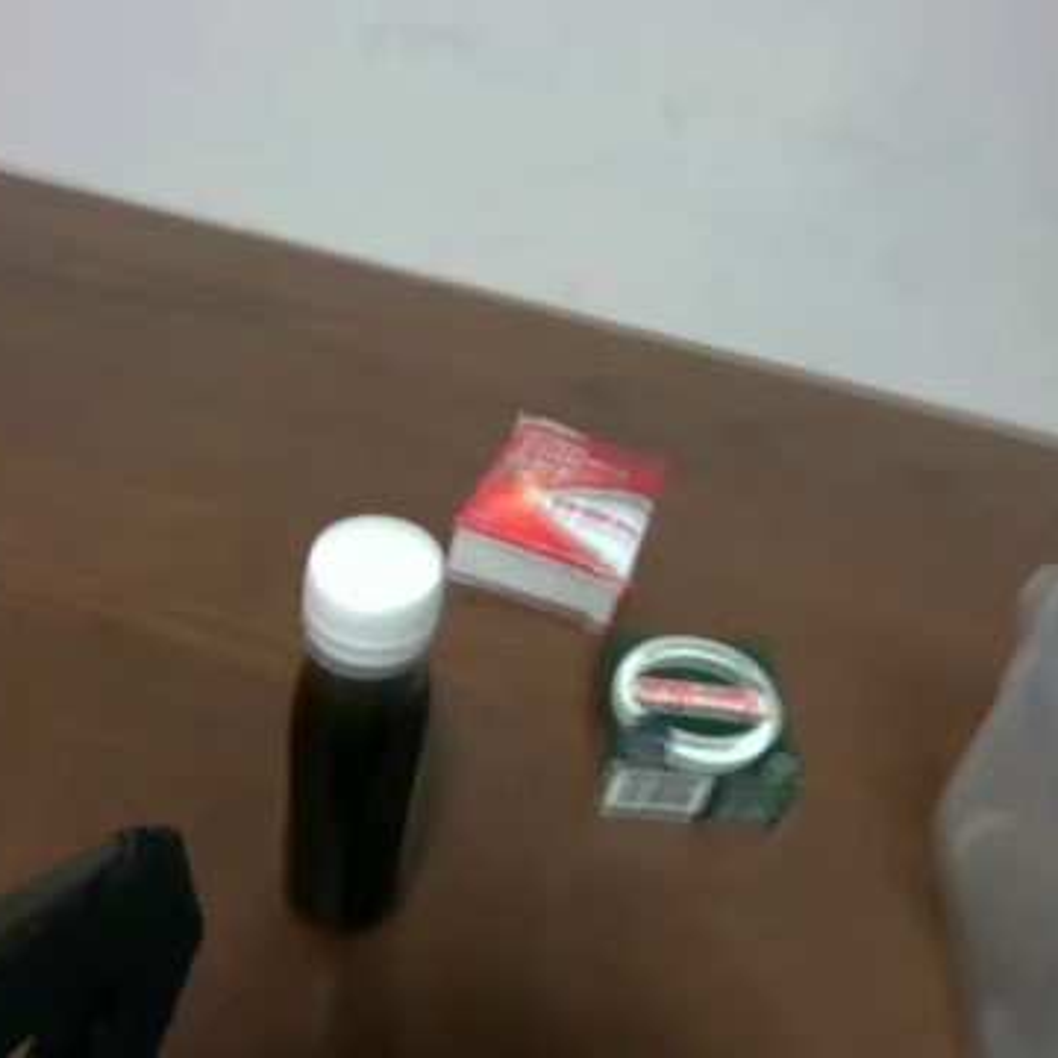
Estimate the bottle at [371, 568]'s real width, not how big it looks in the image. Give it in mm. Roughly 31 mm.
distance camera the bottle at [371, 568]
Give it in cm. Depth: 20.6 cm.
